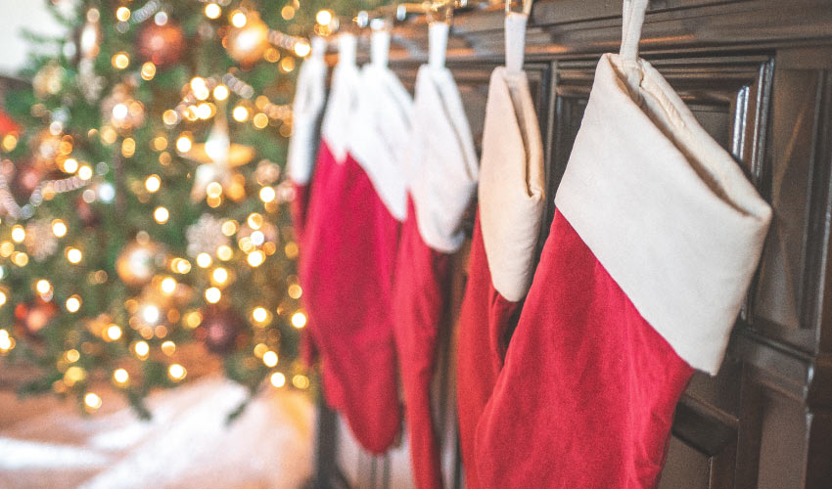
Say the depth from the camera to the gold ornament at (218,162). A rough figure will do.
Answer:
140 centimeters
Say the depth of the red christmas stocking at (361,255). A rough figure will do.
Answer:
109 centimeters
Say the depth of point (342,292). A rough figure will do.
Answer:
109 centimeters
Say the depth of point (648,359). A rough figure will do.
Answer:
65 centimeters
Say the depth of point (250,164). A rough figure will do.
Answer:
148 centimeters
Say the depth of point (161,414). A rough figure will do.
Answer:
160 centimeters
